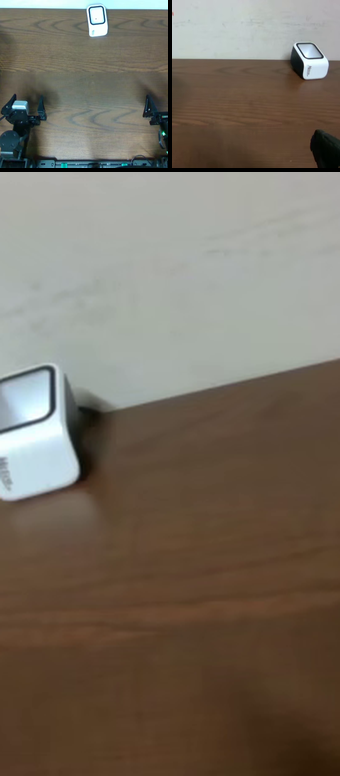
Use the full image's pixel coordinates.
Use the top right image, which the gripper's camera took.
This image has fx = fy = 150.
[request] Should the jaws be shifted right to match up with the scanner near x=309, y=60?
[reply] yes
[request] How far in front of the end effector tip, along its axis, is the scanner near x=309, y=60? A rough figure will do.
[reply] roughly 15 inches
